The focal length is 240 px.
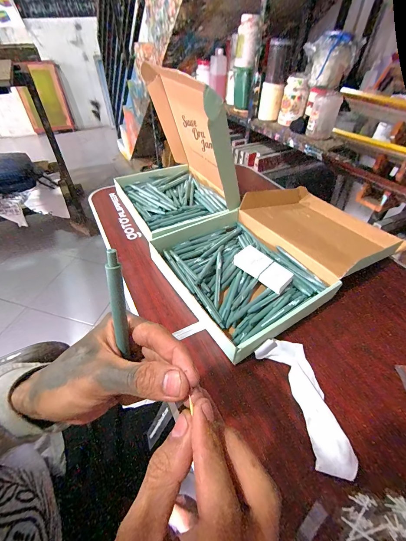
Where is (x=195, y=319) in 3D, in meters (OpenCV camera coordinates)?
(-0.013, 0.090, 0.449)

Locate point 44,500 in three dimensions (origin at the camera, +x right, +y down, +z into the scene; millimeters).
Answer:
(-212, 307, 323)

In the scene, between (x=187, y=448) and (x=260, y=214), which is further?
(x=260, y=214)

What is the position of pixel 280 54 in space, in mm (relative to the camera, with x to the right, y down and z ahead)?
(292, -816, 916)

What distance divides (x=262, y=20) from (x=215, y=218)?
828 millimetres

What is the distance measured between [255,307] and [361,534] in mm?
295

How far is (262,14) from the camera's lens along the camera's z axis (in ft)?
2.80

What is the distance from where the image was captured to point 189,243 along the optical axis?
565mm

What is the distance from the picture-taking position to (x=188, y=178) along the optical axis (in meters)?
0.75

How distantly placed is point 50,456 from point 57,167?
5.663ft

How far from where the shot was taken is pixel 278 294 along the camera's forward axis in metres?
0.46

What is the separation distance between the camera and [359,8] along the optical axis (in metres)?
0.70

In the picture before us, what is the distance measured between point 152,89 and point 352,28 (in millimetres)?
619

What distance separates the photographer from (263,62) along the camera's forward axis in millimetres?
948

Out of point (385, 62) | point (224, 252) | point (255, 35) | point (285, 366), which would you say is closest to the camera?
point (285, 366)

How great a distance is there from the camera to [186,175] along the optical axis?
770mm

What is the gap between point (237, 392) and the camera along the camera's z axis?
1.235ft

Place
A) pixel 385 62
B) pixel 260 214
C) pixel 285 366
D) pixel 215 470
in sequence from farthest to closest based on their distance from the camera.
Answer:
1. pixel 385 62
2. pixel 260 214
3. pixel 285 366
4. pixel 215 470

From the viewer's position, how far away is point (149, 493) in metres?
0.13

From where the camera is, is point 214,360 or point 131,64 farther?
point 131,64

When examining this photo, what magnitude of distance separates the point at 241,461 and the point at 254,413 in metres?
0.25

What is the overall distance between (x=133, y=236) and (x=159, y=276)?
0.516 ft

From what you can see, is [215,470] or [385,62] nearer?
[215,470]
